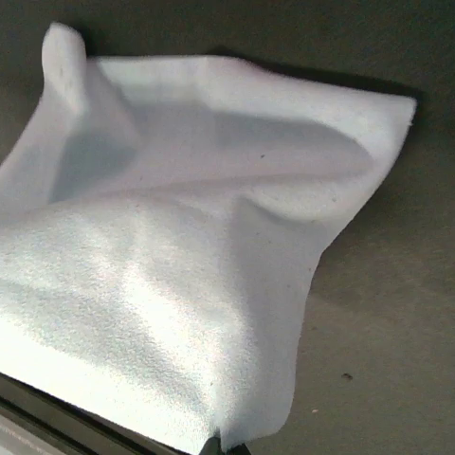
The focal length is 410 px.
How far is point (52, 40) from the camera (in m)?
0.133
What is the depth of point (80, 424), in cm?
23.3
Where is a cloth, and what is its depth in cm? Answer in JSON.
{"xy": [110, 275], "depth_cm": 10.4}
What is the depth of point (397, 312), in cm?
13.3
